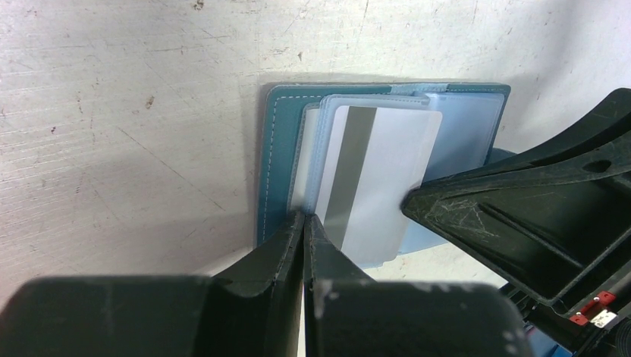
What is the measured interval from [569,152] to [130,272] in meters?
0.198

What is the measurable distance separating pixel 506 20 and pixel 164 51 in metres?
0.175

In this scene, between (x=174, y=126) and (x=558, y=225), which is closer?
(x=174, y=126)

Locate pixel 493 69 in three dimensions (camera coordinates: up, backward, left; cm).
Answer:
(6.3, -18.8, -10.2)

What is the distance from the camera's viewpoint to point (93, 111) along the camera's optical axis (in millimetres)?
95

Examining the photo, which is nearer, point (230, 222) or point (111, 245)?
point (111, 245)

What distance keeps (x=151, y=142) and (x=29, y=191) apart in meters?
0.036

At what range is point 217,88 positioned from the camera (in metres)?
0.111

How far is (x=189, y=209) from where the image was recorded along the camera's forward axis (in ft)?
0.408

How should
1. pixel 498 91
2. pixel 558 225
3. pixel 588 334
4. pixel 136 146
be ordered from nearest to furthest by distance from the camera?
pixel 136 146 < pixel 558 225 < pixel 498 91 < pixel 588 334

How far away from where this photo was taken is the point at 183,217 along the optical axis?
0.124 m

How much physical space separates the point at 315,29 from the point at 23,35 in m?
0.085

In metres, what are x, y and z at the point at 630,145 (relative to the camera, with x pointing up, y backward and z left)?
(0.014, -0.134, -0.129)

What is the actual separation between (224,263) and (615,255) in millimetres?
167

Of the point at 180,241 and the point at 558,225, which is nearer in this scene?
the point at 180,241

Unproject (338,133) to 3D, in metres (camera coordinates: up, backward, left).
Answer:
(0.019, -0.138, -0.010)

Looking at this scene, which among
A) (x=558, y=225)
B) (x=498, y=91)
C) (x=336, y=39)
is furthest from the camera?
(x=498, y=91)

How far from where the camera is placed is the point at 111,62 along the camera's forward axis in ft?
0.303

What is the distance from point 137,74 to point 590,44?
295 millimetres

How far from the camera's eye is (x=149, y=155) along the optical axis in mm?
108

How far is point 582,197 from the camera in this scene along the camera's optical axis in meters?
0.143

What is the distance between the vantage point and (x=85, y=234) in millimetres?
108

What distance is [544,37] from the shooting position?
20.1cm
